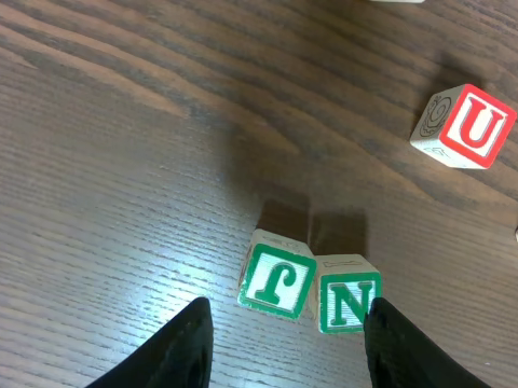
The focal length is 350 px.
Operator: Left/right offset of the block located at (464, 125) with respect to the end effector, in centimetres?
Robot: Best guess: 8.3 cm to the right.
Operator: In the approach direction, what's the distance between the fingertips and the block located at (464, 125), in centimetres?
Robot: About 8.7 cm along the axis.
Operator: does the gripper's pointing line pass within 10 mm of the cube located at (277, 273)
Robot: No.
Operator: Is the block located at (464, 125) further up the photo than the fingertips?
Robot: Yes.
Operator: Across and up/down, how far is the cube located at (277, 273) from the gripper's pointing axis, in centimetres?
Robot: Move the gripper 0.3 cm to the left and 2.9 cm down.
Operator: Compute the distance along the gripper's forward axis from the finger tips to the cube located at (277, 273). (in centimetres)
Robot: 5.5 cm more.
